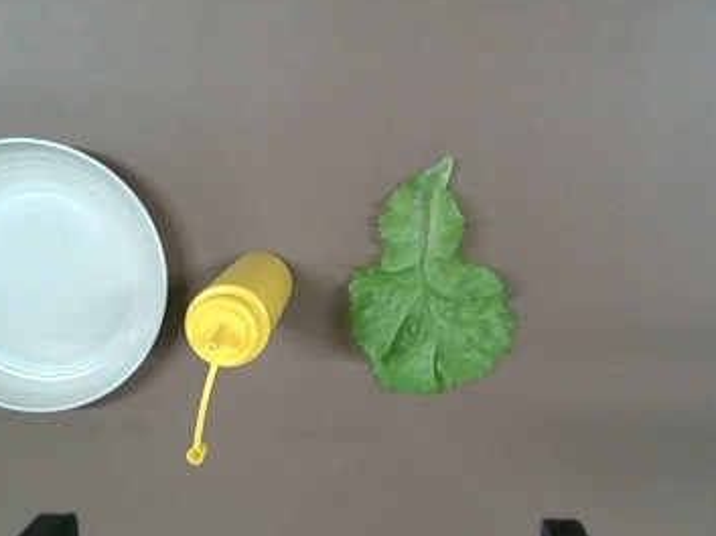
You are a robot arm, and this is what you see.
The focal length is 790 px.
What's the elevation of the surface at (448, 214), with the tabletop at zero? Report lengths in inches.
Its height is 0.7 in.
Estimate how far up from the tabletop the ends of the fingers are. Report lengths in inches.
The tips are 16.3 in up.
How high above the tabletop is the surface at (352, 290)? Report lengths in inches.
Its height is 0.7 in.
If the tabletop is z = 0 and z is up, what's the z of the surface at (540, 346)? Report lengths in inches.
It's 0.0 in up.
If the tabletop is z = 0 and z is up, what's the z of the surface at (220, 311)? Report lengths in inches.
Its height is 5.9 in.
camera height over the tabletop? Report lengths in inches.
The camera is at 22.3 in.
